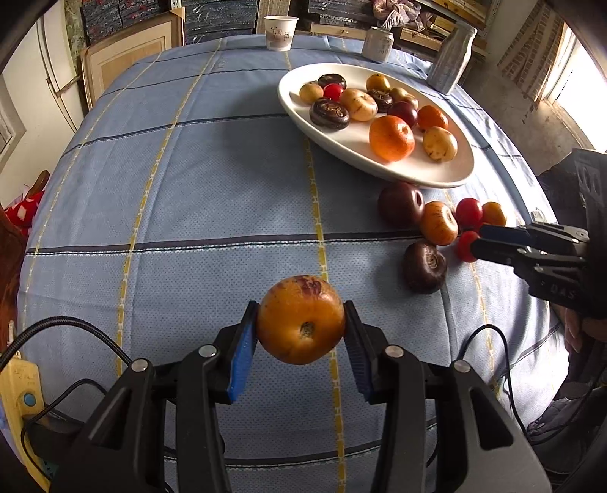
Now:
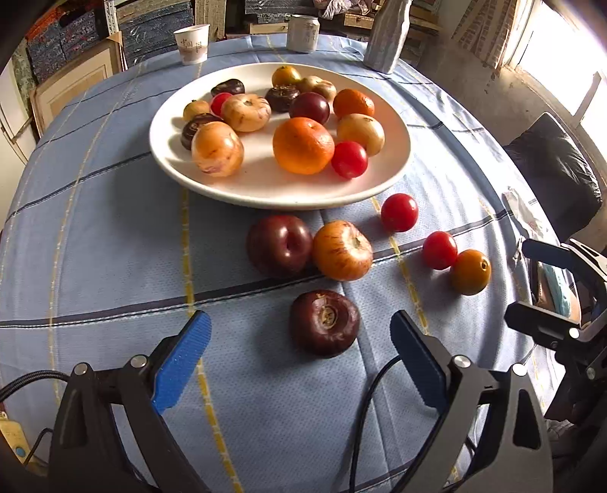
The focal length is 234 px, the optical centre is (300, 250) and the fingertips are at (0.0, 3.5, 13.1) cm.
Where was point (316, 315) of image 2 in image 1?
[425, 257]
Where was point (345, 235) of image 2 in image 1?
[443, 210]
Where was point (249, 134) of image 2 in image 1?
[357, 122]
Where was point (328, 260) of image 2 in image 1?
[433, 224]
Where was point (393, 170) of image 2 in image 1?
[463, 174]
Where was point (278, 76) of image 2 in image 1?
[372, 81]
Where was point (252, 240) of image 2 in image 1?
[386, 197]
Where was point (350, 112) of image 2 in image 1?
[433, 124]
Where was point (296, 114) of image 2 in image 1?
[391, 116]
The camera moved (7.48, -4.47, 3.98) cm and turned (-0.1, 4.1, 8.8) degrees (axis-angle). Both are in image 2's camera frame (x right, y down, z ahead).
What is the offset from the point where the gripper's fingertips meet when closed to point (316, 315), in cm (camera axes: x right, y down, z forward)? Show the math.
Match in image 1: (425, 257)
Lens distortion: too large to triangulate
Depth by eye ≈ 12.8 cm
Right of the camera ≈ 1.0 cm
Down from the camera ≈ 3.7 cm
Offset = (right, down, depth) - fingertips = (1.0, 3.7, 12.8) - (0.0, 3.5, 13.1) = (1.0, 0.2, -0.3) cm
Between the fingers? yes
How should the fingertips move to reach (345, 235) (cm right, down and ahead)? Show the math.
Match in image 1: (443, 210)
Lens distortion: too large to triangulate
Depth by eye ≈ 14.2 cm
Right of the camera = (x - centre x) × depth / focal length = (345 - 300) × 14.2 / 234 = 2.7 cm
Down from the camera = (y - centre y) × depth / focal length = (235 - 250) × 14.2 / 234 = -0.9 cm
Offset = (right, down, depth) - fingertips = (2.7, -0.9, 14.2) - (0.0, 3.5, 13.1) = (2.7, -4.4, 1.1) cm
Between the fingers? no
